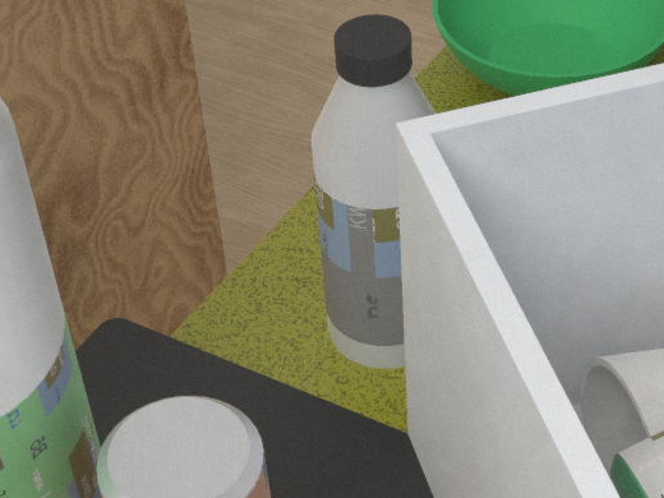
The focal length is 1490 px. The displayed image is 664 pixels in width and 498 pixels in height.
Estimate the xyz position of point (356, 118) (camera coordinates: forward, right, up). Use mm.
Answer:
(585, 10, 51)

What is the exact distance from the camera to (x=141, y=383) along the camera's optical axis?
66.9 centimetres

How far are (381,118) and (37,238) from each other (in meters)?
0.178

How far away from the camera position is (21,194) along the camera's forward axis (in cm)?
43.2

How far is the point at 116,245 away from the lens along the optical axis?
1.239 m

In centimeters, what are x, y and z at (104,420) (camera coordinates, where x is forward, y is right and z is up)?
(65.5, -10.0, -7.5)

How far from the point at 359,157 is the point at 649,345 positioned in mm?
149

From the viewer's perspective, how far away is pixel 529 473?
0.452 meters

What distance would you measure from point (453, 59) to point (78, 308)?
50.1cm

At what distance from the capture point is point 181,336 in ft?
2.268

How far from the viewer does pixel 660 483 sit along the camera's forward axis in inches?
18.45

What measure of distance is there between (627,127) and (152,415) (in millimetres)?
201

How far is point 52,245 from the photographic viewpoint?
1.163 m

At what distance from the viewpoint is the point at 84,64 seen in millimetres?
1119

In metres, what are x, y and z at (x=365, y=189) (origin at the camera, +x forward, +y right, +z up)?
(0.596, 0.013, 0.024)

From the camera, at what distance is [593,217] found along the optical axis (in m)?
0.567
